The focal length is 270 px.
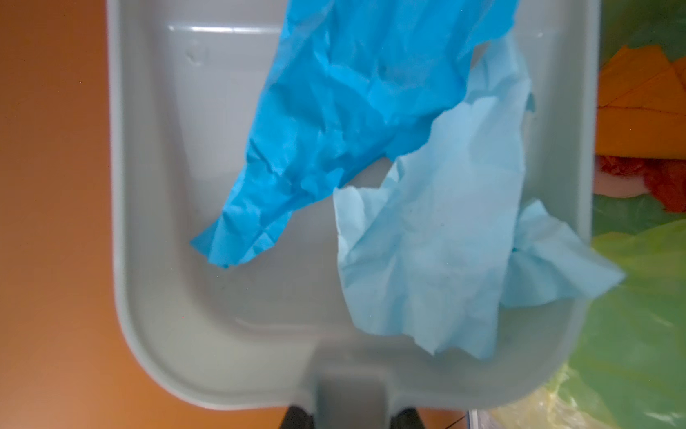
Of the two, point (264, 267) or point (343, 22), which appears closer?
point (343, 22)

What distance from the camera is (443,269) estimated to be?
8.4 centimetres

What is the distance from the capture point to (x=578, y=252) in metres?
0.077

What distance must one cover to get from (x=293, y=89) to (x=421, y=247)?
5.9 cm

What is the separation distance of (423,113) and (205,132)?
7.3cm

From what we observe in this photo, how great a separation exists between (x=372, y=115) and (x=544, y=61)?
0.199 feet

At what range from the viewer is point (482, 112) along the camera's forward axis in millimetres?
83

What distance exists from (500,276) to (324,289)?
0.190ft

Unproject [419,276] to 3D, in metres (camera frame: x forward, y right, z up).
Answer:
(0.087, 0.025, -0.019)

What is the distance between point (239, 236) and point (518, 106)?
0.095 m

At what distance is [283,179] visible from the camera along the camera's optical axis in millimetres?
86

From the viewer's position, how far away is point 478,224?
82 millimetres

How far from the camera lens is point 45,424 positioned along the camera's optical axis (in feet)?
0.837

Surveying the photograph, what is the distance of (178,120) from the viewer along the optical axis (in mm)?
96

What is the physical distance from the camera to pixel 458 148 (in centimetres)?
8.4

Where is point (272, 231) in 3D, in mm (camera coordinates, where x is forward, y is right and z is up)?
(92, -23, -6)

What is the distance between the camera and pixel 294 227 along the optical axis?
0.098 m

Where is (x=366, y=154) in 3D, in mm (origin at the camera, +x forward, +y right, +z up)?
(88, 7, 18)

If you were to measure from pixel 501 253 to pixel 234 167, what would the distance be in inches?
3.56
